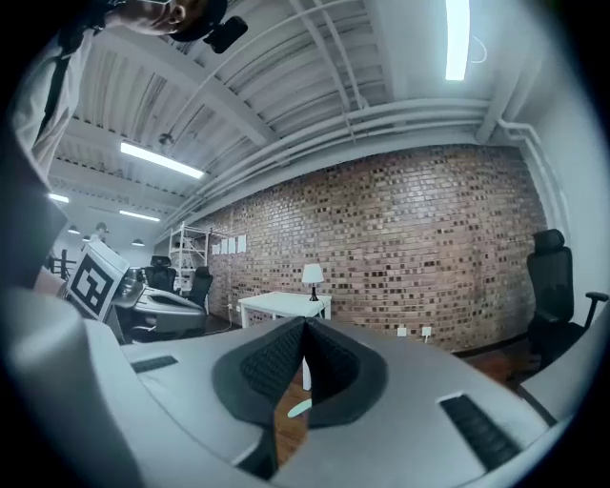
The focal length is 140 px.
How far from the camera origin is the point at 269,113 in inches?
53.09

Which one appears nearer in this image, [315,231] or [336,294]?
[336,294]

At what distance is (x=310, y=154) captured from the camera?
5.885 ft

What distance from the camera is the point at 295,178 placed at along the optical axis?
73.93 inches

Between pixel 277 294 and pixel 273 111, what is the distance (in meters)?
2.207

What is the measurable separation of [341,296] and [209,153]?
2814 millimetres

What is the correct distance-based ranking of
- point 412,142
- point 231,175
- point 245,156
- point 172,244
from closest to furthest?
point 412,142 → point 245,156 → point 231,175 → point 172,244

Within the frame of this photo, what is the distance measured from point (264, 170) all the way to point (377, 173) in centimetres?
147.7

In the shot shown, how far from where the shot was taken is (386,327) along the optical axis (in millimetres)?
1178

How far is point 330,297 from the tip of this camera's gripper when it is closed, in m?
1.460

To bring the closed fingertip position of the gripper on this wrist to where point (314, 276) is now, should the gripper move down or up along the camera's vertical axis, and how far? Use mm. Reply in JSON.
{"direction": "down", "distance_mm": 256}

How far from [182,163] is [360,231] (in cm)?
223.5

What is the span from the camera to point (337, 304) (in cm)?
143.7

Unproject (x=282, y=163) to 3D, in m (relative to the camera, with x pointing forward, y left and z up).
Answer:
(1.929, 0.327, 1.165)

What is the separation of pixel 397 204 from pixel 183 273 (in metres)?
4.452

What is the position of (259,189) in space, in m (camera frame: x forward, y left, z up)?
(2.156, 0.721, 0.862)

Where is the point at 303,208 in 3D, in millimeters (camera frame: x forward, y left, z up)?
(1763, 18, 437)

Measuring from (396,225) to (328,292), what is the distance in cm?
98.6

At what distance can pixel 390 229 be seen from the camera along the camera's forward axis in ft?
4.237

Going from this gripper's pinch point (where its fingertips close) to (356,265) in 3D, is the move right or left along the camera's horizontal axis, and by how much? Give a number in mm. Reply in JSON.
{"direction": "right", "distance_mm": 534}

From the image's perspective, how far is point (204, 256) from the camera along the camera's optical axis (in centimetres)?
273.9

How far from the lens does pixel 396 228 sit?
4.145 ft

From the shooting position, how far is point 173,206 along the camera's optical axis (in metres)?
2.850

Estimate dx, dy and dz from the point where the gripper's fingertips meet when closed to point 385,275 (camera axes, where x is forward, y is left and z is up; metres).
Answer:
(1.157, -0.782, -0.262)

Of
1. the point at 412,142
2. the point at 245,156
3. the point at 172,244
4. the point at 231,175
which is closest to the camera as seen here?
the point at 412,142

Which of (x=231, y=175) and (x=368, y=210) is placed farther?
(x=231, y=175)

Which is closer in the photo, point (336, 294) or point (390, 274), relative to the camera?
point (390, 274)
